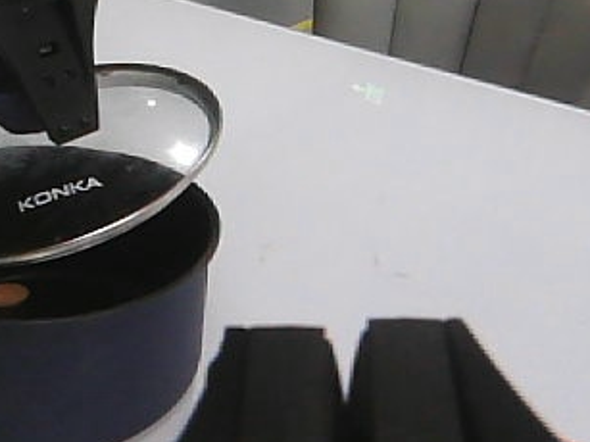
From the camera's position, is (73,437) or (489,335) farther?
(489,335)

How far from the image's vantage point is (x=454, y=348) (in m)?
0.125

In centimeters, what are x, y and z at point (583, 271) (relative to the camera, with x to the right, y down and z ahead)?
(19.7, 3.5, 64.9)

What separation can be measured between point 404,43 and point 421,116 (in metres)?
0.642

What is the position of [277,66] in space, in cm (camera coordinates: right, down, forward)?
(-1.8, -15.6, 94.4)

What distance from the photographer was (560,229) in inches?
27.60

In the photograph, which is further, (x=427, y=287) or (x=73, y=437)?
(x=427, y=287)

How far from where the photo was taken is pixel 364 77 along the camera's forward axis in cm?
93.9

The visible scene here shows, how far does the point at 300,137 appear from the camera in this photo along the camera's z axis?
2.632ft

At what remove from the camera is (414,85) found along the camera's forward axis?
3.055 ft

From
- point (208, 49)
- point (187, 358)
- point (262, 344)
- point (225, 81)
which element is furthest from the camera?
point (208, 49)

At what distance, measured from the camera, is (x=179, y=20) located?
1039 mm

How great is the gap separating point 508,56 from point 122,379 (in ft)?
3.607

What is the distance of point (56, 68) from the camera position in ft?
1.348

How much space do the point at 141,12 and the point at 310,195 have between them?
1.435 feet

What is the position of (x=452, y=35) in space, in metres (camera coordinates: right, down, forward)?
(0.248, -0.291, 1.462)

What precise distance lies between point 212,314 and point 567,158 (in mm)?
392

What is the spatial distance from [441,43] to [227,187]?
84.7 cm

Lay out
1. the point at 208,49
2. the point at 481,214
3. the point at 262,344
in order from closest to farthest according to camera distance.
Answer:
the point at 262,344
the point at 481,214
the point at 208,49

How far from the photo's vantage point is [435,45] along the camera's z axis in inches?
57.88

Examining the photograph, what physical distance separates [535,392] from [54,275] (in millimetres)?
284

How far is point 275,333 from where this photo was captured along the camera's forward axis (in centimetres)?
12.7

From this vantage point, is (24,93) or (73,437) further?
(73,437)
